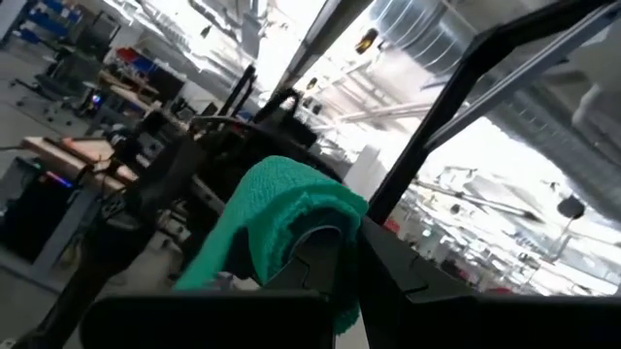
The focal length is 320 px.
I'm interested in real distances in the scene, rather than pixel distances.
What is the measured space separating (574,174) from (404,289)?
3393 millimetres

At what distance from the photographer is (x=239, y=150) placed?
333mm

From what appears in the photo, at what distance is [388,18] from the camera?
2.15 m

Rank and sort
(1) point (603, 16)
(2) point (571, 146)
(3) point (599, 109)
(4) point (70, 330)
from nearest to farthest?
(1) point (603, 16)
(4) point (70, 330)
(3) point (599, 109)
(2) point (571, 146)

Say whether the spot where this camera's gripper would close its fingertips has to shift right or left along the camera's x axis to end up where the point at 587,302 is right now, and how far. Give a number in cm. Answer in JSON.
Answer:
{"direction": "right", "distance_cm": 2.0}

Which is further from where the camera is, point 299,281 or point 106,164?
point 106,164

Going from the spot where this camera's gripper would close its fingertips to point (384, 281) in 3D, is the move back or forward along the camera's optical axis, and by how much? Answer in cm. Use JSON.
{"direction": "back", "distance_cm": 4.3}

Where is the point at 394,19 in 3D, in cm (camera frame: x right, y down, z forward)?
(56.0, -107.7, 213.7)

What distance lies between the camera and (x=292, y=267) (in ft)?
0.22

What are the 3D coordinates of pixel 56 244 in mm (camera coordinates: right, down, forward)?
(-1519, 402, 1845)

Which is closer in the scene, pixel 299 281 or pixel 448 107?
pixel 299 281

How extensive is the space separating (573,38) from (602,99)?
185.8cm

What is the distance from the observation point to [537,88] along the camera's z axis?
2352mm

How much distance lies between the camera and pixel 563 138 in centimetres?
244.2

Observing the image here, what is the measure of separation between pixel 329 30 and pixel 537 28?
1842 mm

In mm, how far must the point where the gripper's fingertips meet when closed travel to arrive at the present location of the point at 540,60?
464

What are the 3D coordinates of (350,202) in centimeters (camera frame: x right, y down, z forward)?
(1.2, 0.8, 9.8)

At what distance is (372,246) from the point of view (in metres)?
0.08

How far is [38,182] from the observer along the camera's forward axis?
1.84 meters

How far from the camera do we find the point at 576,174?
8.621 feet

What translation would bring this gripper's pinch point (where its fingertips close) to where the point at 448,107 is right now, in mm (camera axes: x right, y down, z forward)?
(230, -143, 442)

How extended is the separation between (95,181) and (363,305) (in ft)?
6.86

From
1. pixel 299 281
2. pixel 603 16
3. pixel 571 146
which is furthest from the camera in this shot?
pixel 571 146

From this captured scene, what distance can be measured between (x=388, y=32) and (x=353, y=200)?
245.1 cm

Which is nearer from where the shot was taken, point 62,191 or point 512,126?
point 62,191

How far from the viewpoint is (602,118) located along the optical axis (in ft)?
5.88

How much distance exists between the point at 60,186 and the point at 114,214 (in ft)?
5.90
